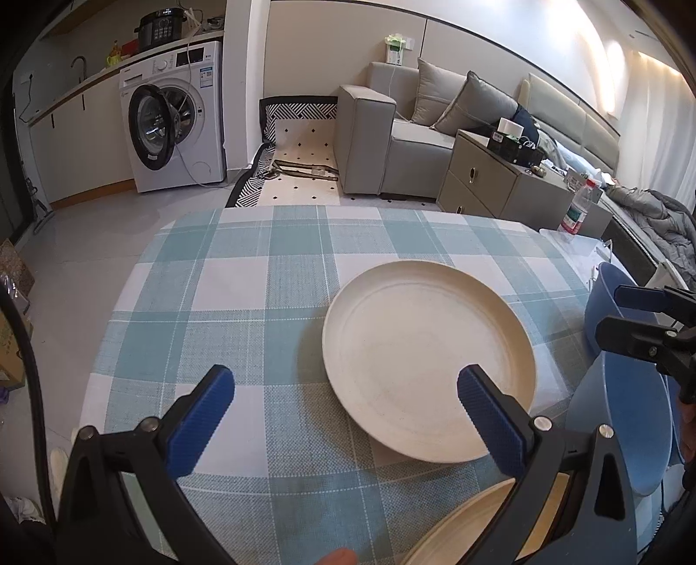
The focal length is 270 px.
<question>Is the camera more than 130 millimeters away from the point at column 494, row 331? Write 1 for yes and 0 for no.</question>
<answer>1</answer>
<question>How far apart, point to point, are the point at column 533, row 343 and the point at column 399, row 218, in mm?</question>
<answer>approx. 247 millimeters</answer>
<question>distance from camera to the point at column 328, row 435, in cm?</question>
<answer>approx. 17.0 centimeters</answer>
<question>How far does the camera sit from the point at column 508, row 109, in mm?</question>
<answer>approx. 1092 millimeters</answer>
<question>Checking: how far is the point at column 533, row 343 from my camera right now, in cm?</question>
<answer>approx. 24.3 centimeters</answer>
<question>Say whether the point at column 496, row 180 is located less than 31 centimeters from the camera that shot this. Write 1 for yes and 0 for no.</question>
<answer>0</answer>
